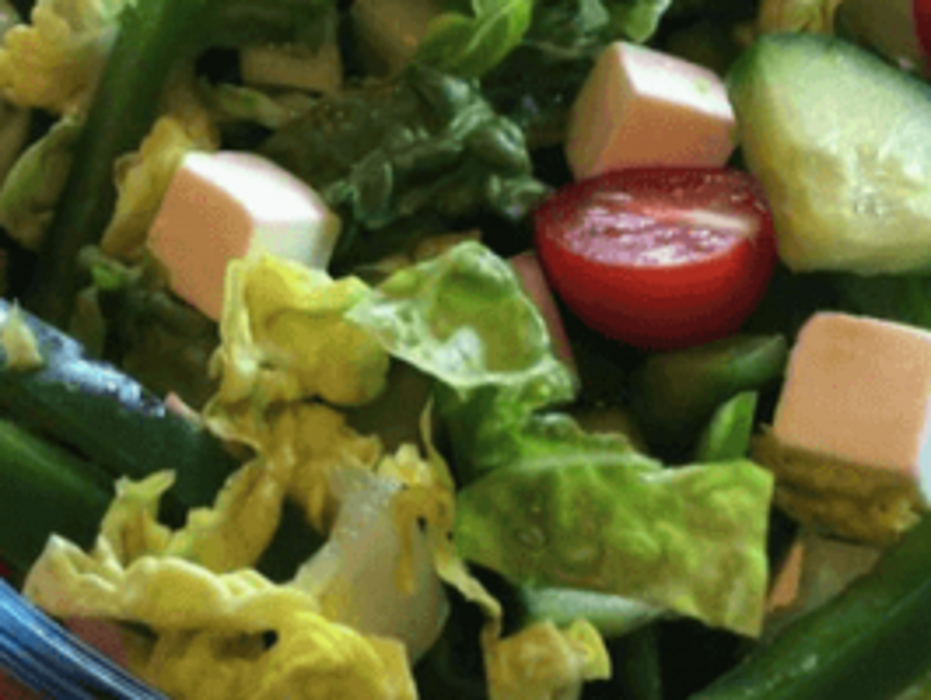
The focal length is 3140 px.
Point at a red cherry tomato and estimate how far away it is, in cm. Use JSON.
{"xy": [659, 253], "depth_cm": 33.5}
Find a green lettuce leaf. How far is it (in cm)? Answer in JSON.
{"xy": [617, 519], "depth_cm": 31.7}
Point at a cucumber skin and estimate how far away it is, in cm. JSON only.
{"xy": [43, 393], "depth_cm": 32.8}
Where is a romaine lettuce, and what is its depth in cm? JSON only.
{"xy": [407, 162], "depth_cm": 34.3}
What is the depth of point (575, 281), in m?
0.338
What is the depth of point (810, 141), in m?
0.341
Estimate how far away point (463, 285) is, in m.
0.327
